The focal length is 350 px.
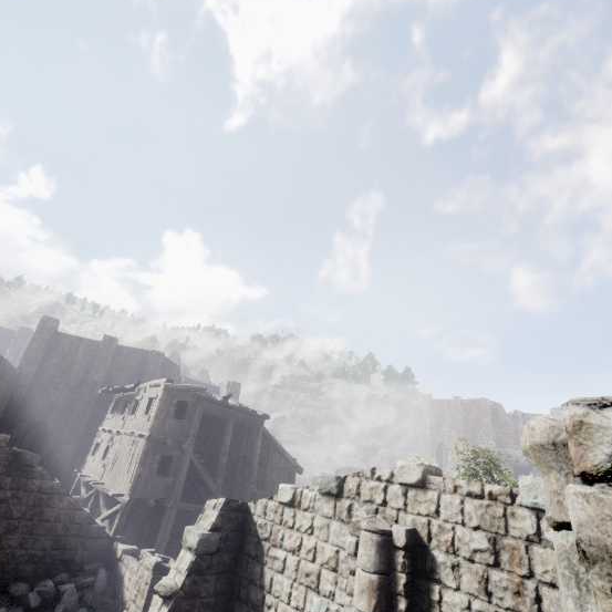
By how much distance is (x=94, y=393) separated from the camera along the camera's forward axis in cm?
2962

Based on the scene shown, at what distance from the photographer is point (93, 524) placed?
15.0 meters

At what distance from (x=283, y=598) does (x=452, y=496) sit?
15.8 ft

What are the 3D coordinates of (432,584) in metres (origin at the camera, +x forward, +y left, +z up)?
(6.24, -2.16, -4.84)

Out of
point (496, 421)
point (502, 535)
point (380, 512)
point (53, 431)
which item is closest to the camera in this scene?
point (502, 535)

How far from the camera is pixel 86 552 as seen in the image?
1458cm

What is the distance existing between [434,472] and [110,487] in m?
18.0

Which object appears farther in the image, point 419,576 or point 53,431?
point 53,431

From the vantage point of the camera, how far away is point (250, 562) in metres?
9.27

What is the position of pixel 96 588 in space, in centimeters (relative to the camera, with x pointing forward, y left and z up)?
(1332, 807, -1088)

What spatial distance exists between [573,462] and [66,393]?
3526 cm

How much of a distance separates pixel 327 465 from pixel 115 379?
201 feet

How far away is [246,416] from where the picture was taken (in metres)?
21.7

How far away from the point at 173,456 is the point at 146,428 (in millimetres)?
2020

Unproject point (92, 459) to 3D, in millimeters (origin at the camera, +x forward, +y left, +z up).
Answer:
(22174, 13745, -9925)

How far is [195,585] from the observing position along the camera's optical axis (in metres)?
8.74

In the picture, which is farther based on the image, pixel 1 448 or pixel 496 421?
pixel 496 421

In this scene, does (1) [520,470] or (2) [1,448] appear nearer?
(2) [1,448]

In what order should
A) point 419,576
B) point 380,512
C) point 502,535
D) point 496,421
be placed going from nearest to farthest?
point 502,535 < point 419,576 < point 380,512 < point 496,421

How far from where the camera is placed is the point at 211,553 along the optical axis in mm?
9169

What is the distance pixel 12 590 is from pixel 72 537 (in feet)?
7.48

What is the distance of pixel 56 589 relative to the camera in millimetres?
12613

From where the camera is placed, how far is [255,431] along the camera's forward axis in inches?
964
